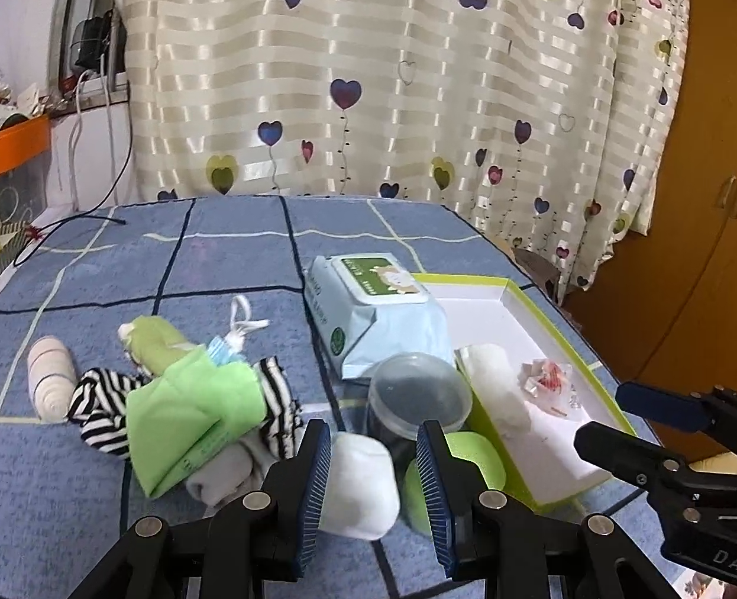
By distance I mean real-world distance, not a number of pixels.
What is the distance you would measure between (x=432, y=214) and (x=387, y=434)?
534mm

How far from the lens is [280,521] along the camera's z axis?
2.70 inches

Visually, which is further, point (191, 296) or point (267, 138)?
point (267, 138)

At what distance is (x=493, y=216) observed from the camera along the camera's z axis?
3.036 feet

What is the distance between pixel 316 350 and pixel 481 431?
0.16m

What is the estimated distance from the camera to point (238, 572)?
50 mm

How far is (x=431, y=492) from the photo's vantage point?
0.09m

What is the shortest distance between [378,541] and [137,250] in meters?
0.45

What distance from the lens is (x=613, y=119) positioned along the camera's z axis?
0.73m

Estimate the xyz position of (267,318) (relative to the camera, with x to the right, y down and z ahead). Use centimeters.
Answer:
(-10.0, 1.8, 35.0)

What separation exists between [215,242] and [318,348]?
0.24 meters

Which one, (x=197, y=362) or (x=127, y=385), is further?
(x=127, y=385)

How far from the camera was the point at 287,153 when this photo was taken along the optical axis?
630mm

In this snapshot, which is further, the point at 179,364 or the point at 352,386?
the point at 352,386

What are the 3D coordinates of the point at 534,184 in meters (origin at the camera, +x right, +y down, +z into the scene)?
(0.455, -0.329, 0.901)

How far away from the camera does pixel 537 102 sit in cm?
74.5

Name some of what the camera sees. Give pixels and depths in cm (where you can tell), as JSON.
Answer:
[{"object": "lime-green squishy ball", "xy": [483, 456]}, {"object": "green folded cloth", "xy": [183, 415], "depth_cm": 18.2}, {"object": "white rolled sock", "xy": [358, 492], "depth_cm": 17.9}, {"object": "lid", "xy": [417, 394], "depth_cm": 23.0}, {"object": "wet wipes pack", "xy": [372, 314], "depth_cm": 27.9}]

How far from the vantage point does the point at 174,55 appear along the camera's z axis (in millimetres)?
461
